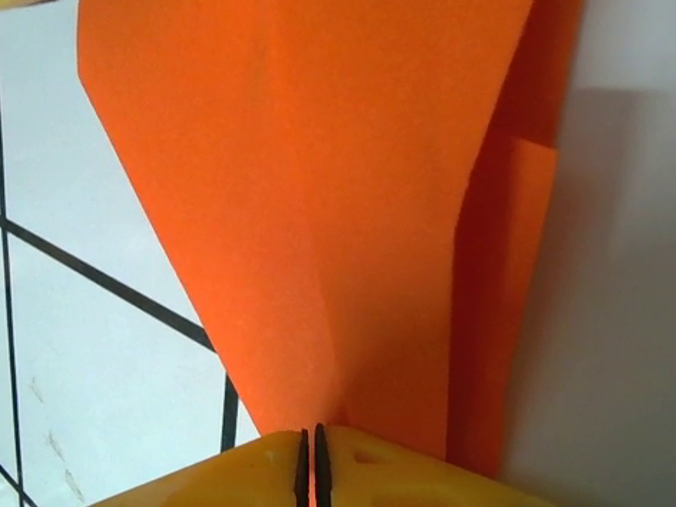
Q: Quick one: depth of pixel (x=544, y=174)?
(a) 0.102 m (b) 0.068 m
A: (b) 0.068 m
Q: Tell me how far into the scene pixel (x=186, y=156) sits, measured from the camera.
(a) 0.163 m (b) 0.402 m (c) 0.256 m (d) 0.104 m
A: (d) 0.104 m
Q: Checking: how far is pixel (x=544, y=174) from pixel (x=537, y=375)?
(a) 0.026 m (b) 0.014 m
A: (a) 0.026 m
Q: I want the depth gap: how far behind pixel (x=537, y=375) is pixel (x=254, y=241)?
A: 0.023 m
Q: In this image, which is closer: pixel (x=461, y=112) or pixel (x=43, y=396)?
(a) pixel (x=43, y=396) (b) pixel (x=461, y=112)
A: (b) pixel (x=461, y=112)
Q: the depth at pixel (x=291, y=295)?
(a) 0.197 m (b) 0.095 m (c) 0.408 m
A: (b) 0.095 m
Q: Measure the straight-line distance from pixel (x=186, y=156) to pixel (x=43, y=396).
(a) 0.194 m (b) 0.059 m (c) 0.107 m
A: (c) 0.107 m
